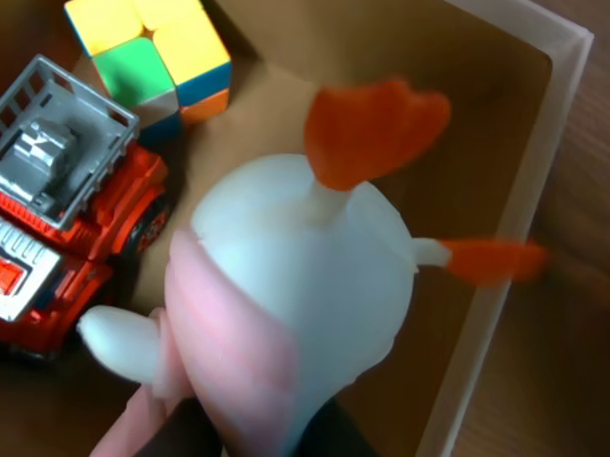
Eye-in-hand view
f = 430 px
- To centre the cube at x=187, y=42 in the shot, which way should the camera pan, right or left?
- Left.
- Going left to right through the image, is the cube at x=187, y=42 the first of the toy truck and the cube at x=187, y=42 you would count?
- No.
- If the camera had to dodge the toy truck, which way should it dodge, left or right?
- Right.
